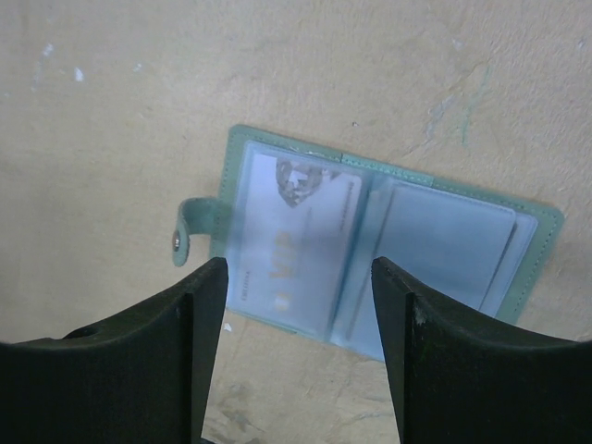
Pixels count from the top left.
Rotate this picture by 180°. Which side is the printed card at (291, 232) on relative to the pale card at (444, 244), left or right? Answer: right
Is the pale card at (444, 244) closer to the image's left edge than to its right edge? Answer: no
